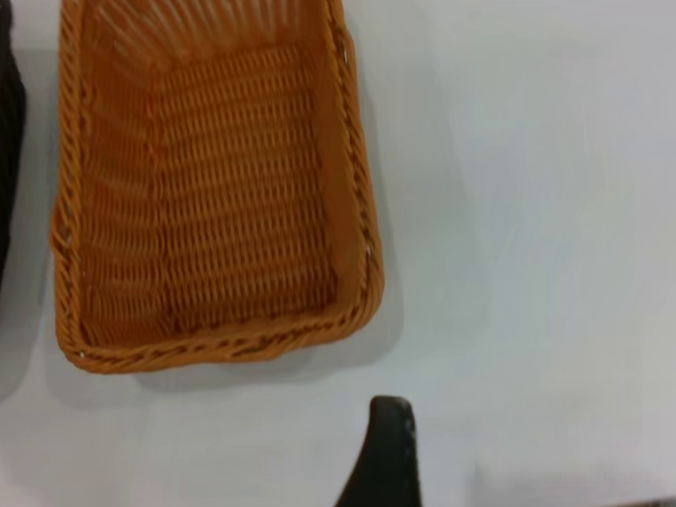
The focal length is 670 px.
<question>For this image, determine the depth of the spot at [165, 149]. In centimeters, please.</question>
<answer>51.3 cm</answer>
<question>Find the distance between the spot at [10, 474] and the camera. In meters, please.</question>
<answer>0.456 m</answer>
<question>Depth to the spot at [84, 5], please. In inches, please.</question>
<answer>18.9 in</answer>
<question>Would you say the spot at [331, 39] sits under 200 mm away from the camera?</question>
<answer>no</answer>
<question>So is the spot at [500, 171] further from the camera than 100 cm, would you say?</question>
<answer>no</answer>
